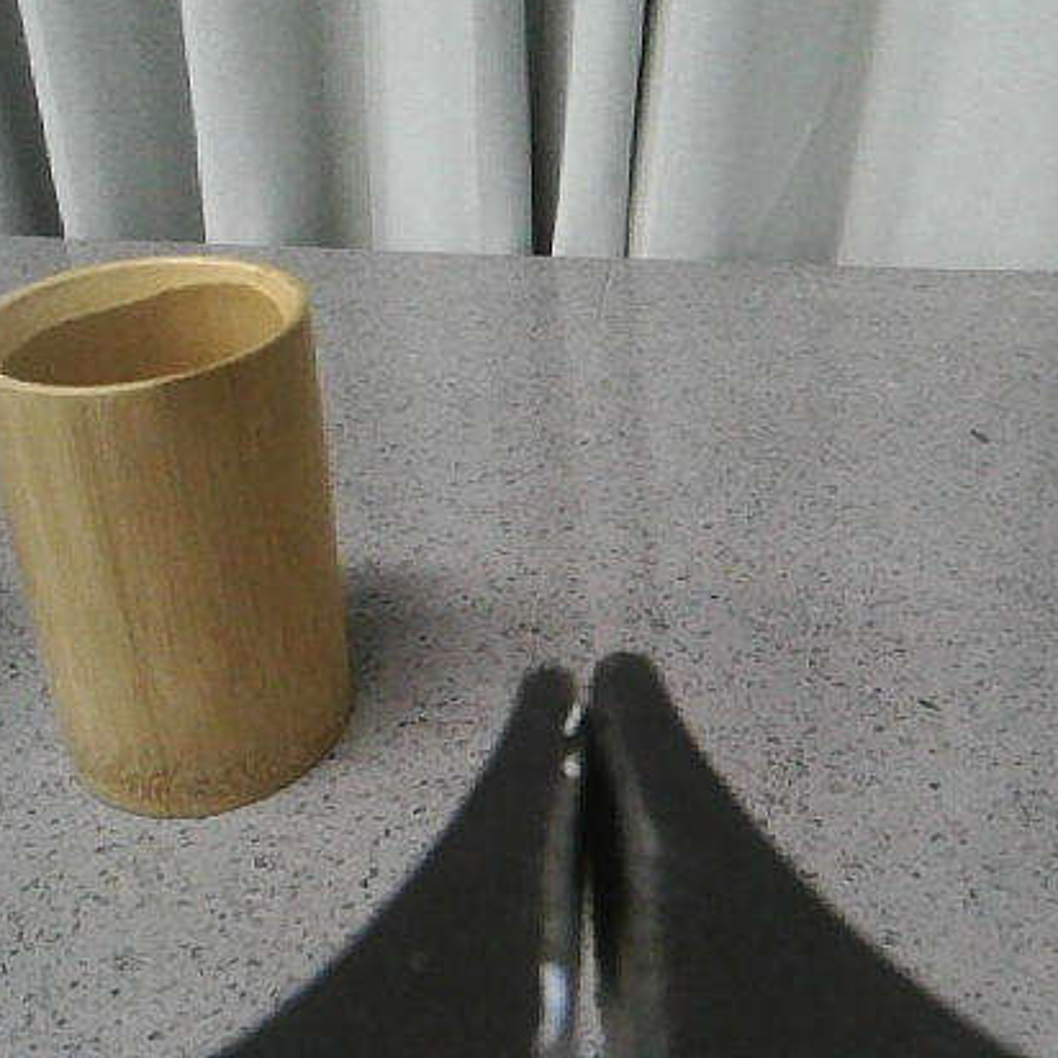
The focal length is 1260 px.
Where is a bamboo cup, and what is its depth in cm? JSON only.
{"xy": [145, 389], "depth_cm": 27.7}
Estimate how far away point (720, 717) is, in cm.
37.0
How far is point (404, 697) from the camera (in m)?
0.378
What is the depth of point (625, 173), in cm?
68.3
